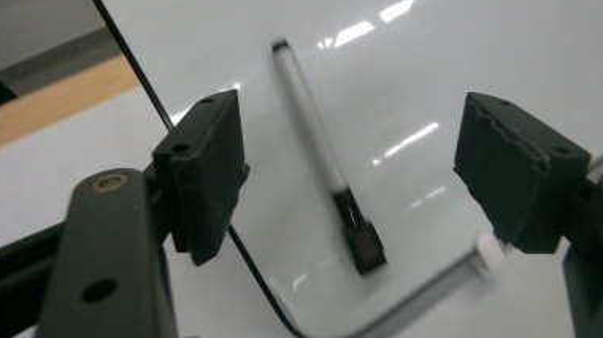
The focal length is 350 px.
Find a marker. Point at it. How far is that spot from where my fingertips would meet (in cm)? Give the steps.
Where the fingertips would meet: at (345, 132), depth: about 10.8 cm
Marker: at (359, 232), depth: about 17.1 cm
Forward = object depth - fingertip depth = 17.1 - 10.8 = 6.3 cm
Right of the fingertips: about 1.0 cm
Down from the fingertips: about 4.7 cm
Distance = sqrt(forward^2 + right^2 + down^2) = sqrt(6.3^2 + 1.0^2 + 4.7^2) = 7.9 cm
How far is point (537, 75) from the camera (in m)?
0.205
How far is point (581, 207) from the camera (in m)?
0.074
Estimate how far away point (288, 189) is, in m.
0.168
